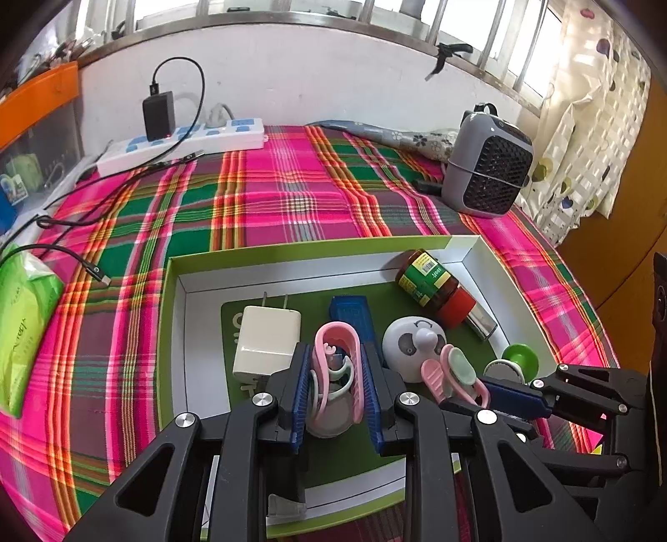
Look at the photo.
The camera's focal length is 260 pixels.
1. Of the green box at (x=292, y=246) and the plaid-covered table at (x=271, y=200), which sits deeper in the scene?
plaid-covered table
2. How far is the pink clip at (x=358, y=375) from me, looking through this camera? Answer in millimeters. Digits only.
107
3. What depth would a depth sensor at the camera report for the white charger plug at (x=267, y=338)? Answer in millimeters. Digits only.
127
